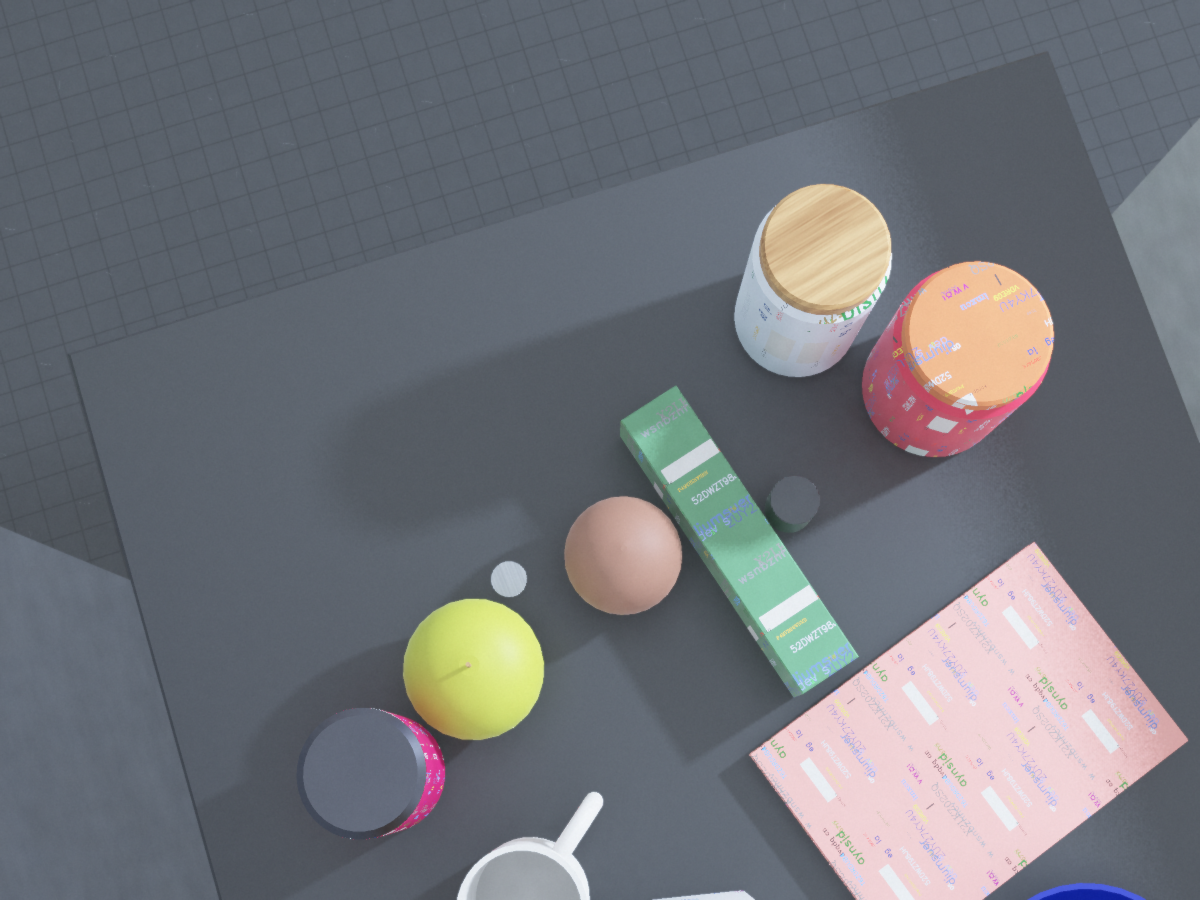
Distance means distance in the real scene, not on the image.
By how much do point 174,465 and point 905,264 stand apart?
1.481 feet

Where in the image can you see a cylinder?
[792, 503]

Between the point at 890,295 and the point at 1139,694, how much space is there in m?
0.27

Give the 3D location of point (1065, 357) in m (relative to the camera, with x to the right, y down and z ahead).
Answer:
(0.277, -0.055, 1.082)

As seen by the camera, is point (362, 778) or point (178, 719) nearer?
point (362, 778)

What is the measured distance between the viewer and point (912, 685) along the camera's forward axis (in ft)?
3.39

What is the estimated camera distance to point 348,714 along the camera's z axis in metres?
0.93

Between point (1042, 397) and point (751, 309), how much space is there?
200 millimetres

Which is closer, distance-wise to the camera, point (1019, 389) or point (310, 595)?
point (1019, 389)

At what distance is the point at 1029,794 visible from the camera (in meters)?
1.02

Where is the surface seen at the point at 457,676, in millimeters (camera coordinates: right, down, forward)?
(-77, 122, 978)

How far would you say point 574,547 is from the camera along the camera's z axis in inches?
39.73

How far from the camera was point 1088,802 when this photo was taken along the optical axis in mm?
1022

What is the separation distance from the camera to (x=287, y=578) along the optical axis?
1059 mm

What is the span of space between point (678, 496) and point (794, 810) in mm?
188

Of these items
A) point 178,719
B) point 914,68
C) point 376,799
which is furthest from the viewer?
point 914,68

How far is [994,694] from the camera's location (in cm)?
103.3

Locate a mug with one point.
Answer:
(535, 867)

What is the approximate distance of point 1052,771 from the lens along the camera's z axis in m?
1.02
